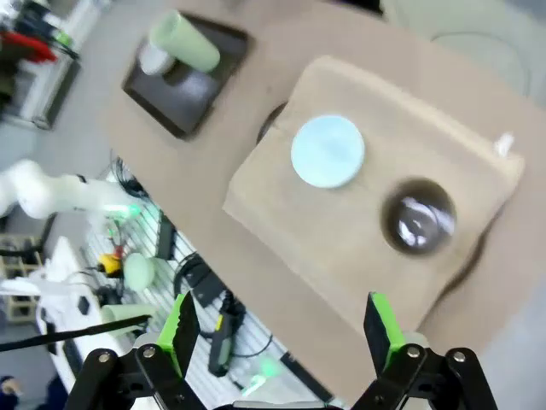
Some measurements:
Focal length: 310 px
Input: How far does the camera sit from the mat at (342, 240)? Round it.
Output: 19 inches
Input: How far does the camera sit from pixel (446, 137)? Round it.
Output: 16 inches
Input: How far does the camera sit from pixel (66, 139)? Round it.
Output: 108 inches
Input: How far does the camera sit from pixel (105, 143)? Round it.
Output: 91 inches
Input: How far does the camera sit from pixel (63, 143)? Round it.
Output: 109 inches
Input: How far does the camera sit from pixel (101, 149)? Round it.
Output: 92 inches
